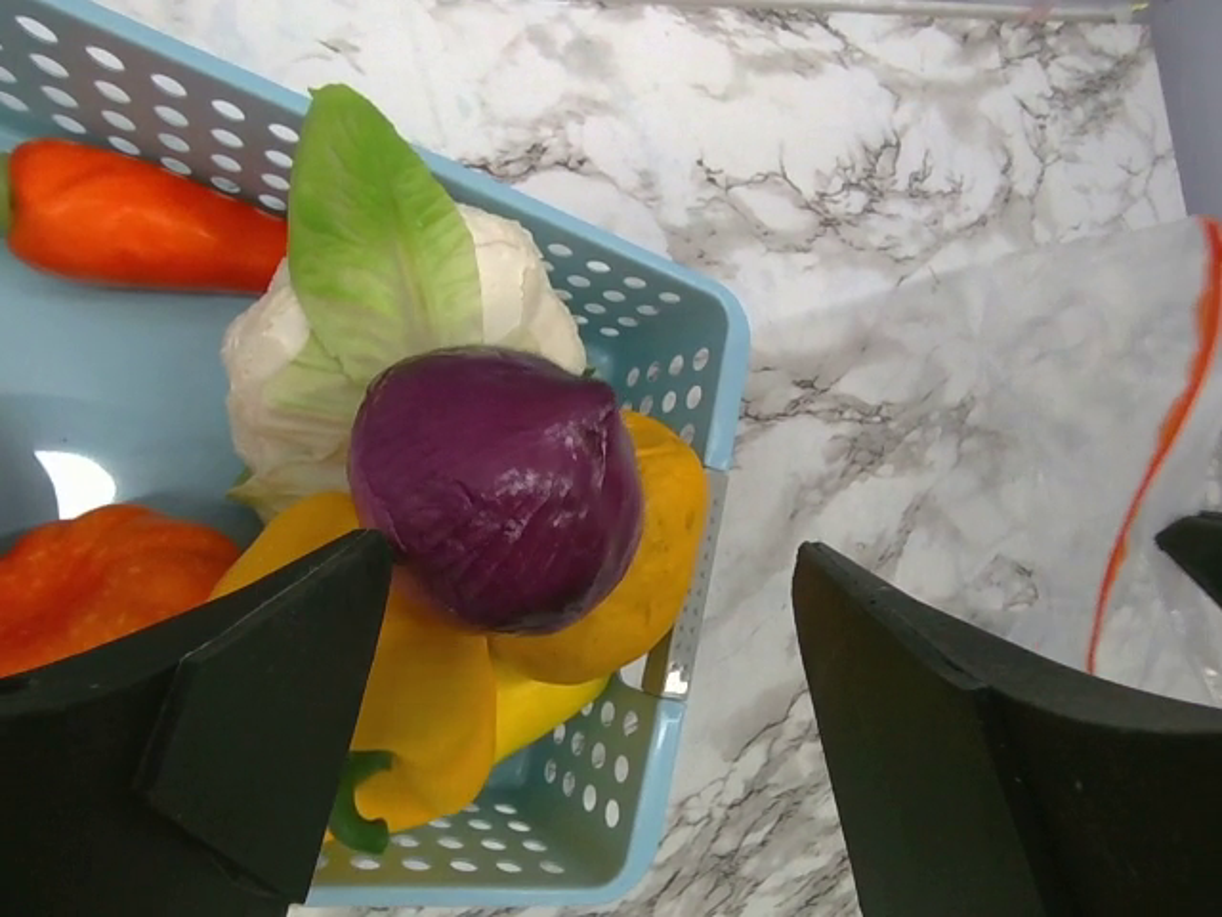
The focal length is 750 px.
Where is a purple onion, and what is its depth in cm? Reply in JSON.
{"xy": [499, 480], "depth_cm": 15.3}
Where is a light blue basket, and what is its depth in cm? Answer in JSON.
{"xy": [659, 316], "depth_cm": 28.6}
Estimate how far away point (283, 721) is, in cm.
10.4
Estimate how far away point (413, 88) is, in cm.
30.5
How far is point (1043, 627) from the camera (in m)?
0.473
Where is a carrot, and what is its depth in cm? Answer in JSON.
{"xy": [134, 218], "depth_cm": 22.1}
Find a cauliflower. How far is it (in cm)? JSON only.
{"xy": [392, 258], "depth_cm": 19.9}
